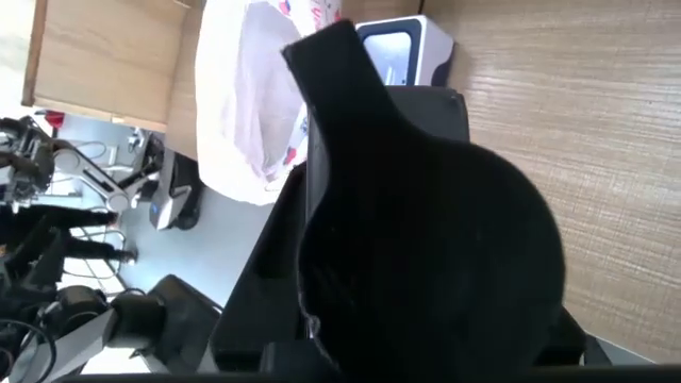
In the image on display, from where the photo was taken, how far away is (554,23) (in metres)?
0.32

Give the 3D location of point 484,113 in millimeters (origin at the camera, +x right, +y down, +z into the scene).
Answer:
(147, -77, 353)

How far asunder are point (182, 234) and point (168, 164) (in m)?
0.48

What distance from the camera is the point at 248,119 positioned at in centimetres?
58.1

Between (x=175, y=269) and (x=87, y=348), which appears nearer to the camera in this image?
(x=87, y=348)

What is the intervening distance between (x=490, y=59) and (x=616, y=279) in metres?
0.23

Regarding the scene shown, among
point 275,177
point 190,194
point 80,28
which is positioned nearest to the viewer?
point 275,177

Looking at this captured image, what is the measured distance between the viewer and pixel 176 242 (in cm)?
233.1

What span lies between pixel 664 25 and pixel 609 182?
12.7 cm

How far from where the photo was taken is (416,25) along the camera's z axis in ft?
1.11

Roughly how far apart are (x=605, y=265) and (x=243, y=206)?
178.4 cm

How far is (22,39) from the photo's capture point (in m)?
0.74

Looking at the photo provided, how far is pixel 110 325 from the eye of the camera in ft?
1.37

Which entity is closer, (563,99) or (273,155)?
(563,99)

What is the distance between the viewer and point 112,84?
2.471 feet

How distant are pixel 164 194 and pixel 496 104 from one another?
216.6 centimetres

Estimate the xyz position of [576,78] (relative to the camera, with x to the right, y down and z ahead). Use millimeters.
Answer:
(208, -98, 304)

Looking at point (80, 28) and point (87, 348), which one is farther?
point (80, 28)

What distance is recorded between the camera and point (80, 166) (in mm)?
1916

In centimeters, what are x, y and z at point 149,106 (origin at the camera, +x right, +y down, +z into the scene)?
(-44.7, -19.4, 81.8)

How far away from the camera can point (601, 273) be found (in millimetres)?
277

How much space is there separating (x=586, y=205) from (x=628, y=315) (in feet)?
0.29

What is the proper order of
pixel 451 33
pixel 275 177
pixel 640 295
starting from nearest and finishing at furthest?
pixel 640 295 < pixel 451 33 < pixel 275 177
